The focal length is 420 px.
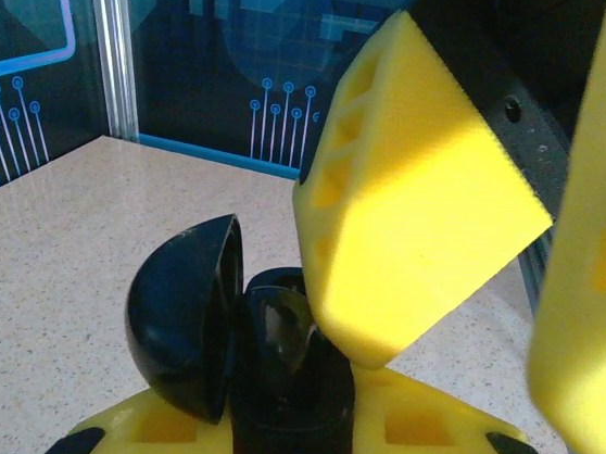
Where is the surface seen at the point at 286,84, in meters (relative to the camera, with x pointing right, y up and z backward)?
(-0.027, 0.229, -0.678)

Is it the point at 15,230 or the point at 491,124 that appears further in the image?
the point at 15,230

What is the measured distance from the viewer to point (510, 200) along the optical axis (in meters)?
0.09

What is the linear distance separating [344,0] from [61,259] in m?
0.50

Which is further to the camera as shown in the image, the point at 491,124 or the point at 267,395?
the point at 491,124

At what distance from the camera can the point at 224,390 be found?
0.07 metres

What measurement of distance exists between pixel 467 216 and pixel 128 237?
0.49 metres

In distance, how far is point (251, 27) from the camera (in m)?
0.65

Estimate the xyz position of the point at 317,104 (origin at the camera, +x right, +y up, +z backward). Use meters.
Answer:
(0.023, 0.196, -0.681)

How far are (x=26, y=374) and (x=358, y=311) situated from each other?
376 mm

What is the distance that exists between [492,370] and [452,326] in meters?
0.06

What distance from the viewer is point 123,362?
360mm

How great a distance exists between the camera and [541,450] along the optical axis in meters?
0.34

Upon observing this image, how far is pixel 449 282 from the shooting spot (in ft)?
0.25

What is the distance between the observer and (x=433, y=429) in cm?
6.7

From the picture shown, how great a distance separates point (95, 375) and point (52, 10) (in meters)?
0.54

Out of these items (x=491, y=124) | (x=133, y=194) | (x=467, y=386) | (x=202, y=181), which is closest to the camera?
(x=491, y=124)

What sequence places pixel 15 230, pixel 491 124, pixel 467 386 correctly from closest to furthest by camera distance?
pixel 491 124 → pixel 467 386 → pixel 15 230

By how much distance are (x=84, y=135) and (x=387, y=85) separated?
75.7cm

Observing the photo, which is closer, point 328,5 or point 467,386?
point 467,386

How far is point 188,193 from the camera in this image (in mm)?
614

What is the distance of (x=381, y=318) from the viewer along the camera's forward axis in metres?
0.07

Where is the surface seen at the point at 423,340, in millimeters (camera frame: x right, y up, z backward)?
(120, -114, -426)
